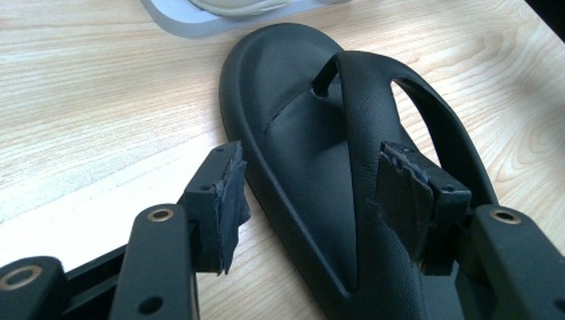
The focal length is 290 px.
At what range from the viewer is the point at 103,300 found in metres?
0.06

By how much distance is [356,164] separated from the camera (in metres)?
0.13

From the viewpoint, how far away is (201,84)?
0.590ft

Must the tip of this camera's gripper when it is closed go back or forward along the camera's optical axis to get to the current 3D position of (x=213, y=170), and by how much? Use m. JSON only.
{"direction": "back", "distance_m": 0.027}

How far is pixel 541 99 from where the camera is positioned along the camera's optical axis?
331 millimetres

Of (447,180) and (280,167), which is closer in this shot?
(447,180)

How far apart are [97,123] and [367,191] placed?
0.453 ft

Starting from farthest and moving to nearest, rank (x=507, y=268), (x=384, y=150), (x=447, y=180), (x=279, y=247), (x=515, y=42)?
(x=515, y=42) > (x=279, y=247) > (x=384, y=150) > (x=447, y=180) > (x=507, y=268)

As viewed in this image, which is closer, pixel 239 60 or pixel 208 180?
pixel 208 180

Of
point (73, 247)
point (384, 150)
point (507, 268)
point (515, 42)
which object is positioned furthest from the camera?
point (515, 42)

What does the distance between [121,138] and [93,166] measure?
1.9 centimetres

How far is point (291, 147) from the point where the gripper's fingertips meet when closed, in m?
0.05

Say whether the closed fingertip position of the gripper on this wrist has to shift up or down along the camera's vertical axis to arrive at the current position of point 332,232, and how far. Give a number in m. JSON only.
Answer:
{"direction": "down", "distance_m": 0.033}

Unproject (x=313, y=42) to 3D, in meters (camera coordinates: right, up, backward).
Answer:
(0.022, 0.083, -0.204)

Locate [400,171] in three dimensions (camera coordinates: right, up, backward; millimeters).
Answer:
(36, -3, -89)

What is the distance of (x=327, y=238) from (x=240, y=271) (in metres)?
0.05

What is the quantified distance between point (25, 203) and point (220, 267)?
0.10 m

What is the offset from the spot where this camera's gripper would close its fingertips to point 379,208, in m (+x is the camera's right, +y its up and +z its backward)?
(0.030, -0.018, -0.008)

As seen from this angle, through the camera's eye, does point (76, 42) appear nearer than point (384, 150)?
No

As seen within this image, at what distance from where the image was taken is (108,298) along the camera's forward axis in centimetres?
6.2

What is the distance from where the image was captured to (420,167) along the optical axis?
8.3 centimetres

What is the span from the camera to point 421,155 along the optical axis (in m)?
0.09

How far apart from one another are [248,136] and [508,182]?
0.23 meters

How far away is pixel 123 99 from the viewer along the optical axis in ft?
0.52

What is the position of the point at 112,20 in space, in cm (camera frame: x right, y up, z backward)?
(-10.5, 8.6, -17.7)

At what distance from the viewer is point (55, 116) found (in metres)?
0.14

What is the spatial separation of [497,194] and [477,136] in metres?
0.05
